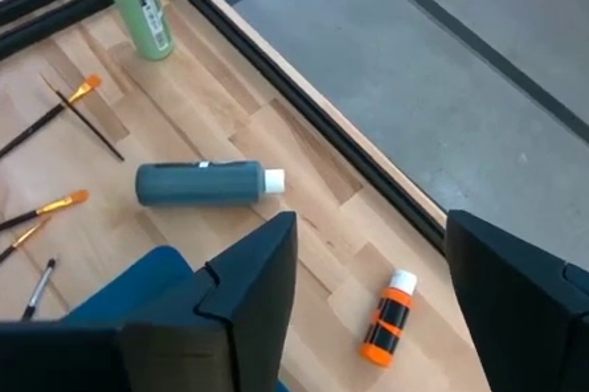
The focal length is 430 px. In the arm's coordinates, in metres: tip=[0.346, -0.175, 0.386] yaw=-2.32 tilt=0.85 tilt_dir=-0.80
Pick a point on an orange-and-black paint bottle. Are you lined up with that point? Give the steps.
Orange-and-black paint bottle: at (388, 321)
Going straight down, the gripper lands at: (331, 348)
Gap right in the image ≈ 0.058 m
Gap up in the image ≈ 0.024 m
Image right, in the arm's axes = (cos(yaw), sin(yaw)) = (cos(-2.32), sin(-2.32)) = (-0.681, -0.732)
Image up, in the arm's axes = (-sin(yaw), cos(yaw)) = (0.732, -0.681)
Move = gap right × image right + gap up × image up = 0.058 × (-0.681, -0.732) + 0.024 × (0.732, -0.681) = (-0.022, -0.059) m
New position = tip + move = (0.346, -0.175) + (-0.022, -0.059) = (0.324, -0.234) m
Length of the move = √((-0.022)² + (-0.059)²) = 0.063 m
Lined up (within 0.02 m)? 0.063 ≥ 0.02, so no
